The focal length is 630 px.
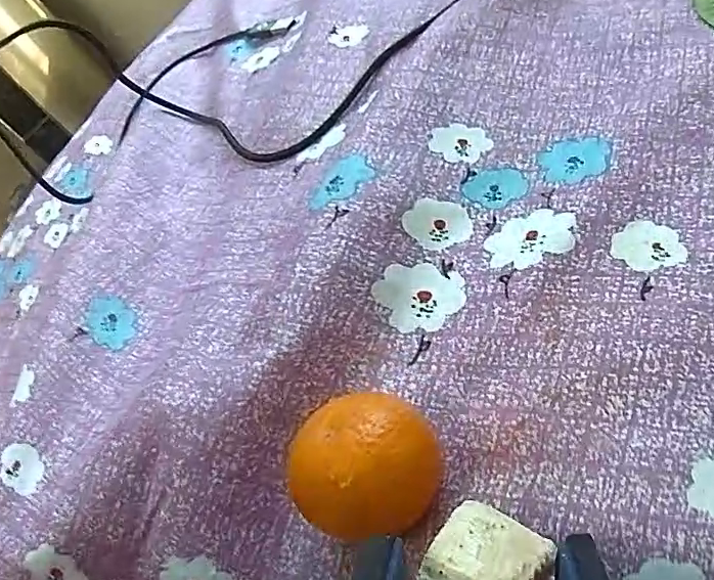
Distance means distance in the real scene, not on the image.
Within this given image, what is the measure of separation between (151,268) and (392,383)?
128 mm

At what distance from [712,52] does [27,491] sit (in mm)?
267

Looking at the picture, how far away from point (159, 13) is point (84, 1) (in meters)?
0.305

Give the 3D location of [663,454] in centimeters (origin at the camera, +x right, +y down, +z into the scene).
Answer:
(6.6, 3.5, 12.2)

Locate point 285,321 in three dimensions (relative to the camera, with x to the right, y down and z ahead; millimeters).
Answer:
(-20, 9, 179)

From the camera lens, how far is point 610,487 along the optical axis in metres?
0.124

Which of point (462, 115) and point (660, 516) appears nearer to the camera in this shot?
point (660, 516)

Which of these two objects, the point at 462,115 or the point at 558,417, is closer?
the point at 558,417

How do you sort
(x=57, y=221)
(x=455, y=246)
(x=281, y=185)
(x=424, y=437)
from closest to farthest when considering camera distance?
(x=424, y=437), (x=455, y=246), (x=281, y=185), (x=57, y=221)

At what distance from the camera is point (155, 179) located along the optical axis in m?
0.298

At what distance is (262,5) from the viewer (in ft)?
1.306

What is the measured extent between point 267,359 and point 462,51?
0.490 feet

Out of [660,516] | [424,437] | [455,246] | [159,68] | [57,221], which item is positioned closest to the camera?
[660,516]

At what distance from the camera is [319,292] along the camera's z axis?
0.603 ft

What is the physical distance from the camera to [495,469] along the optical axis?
14.0 cm

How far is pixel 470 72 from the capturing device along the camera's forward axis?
0.231m

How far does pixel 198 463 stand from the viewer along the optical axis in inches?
6.26

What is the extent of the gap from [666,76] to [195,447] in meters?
0.187

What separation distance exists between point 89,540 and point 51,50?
1840 millimetres

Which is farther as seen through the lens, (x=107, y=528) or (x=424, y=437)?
(x=107, y=528)

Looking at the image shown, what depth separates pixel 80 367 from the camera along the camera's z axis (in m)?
0.206

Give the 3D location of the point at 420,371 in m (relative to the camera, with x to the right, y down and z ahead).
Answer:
(0.017, 0.022, 0.166)

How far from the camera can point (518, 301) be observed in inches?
6.44
